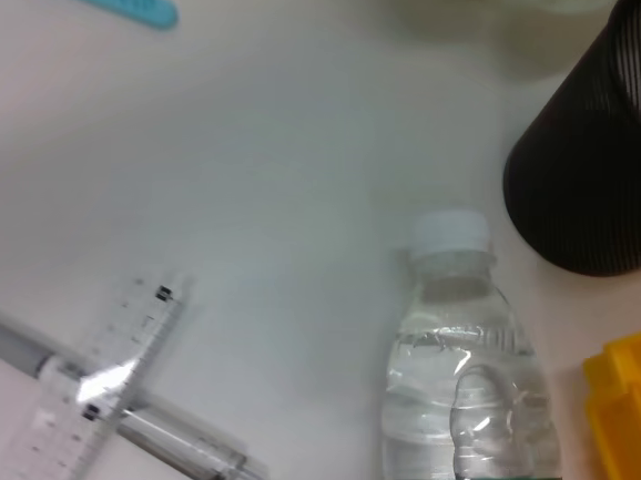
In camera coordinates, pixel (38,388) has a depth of 25.7 cm.
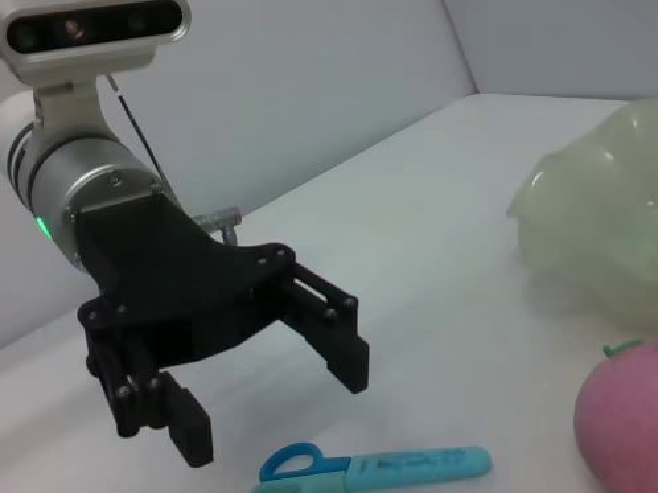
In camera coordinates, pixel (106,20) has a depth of 30.9 cm.
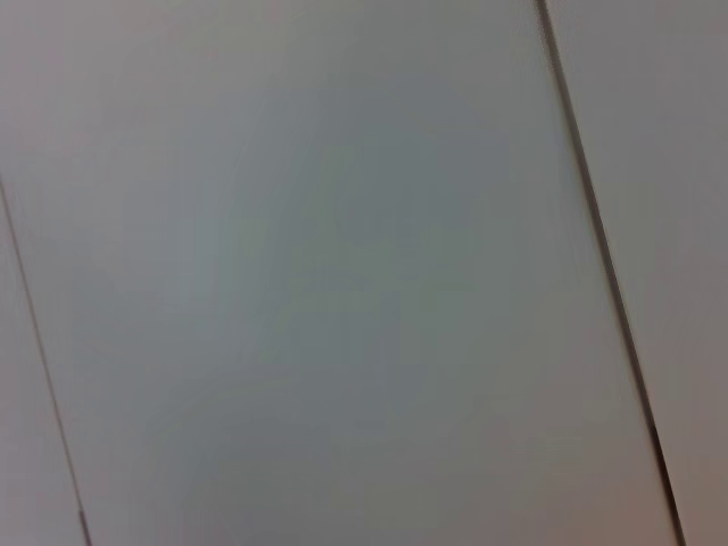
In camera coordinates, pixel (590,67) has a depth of 31.8 cm.
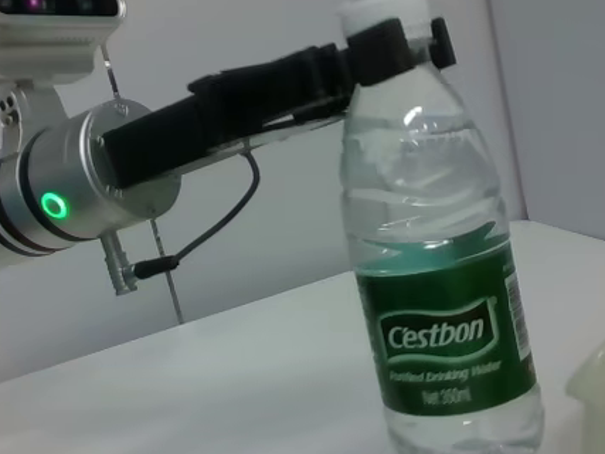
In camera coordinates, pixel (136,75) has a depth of 74.8 cm.
